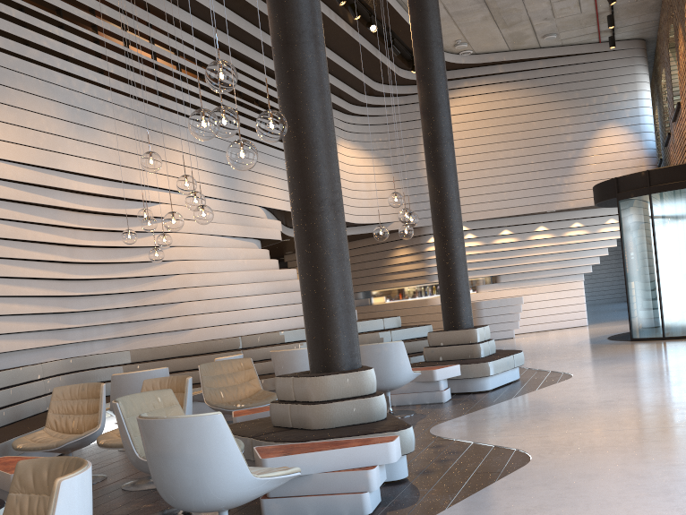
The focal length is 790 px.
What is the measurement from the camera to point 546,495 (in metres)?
4.18

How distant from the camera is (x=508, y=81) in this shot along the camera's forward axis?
17483mm

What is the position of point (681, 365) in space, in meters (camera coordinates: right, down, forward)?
(3.99, 1.27, 9.11)

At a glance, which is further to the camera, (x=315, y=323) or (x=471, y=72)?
(x=471, y=72)

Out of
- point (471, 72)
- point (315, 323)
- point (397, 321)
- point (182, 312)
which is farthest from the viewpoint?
point (471, 72)

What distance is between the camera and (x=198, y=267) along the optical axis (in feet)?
34.8

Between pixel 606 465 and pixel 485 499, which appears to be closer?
pixel 485 499

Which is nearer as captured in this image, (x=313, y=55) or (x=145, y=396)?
(x=145, y=396)

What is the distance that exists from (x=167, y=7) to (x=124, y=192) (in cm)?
286

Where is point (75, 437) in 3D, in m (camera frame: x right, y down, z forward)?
(-2.03, 1.37, 5.96)

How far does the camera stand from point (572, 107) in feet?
57.0

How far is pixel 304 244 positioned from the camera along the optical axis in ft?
18.1

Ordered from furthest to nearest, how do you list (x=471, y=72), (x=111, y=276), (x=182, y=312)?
(x=471, y=72) > (x=182, y=312) > (x=111, y=276)

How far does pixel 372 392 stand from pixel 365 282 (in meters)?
14.4

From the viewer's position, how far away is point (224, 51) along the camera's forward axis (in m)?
12.5

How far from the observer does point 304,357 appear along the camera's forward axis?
27.6 feet

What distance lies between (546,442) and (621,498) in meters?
1.67

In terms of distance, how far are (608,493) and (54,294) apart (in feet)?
21.5

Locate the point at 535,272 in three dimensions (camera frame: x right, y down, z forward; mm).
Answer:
(4566, 363, 18665)

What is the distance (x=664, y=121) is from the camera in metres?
17.7

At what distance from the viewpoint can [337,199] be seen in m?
5.58

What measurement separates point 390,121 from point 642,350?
8.44 m

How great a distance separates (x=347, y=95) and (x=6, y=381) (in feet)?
34.3
